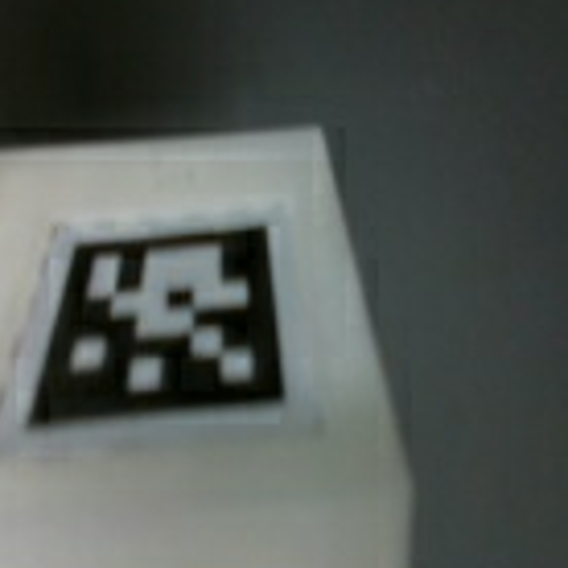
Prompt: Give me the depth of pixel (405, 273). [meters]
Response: 0.176m

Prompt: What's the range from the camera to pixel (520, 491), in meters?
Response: 0.211m

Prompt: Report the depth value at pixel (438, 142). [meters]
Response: 0.165m

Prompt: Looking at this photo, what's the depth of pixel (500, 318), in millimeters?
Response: 187mm

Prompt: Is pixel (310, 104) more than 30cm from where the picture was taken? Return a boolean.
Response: false

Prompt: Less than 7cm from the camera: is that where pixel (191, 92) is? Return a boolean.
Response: false

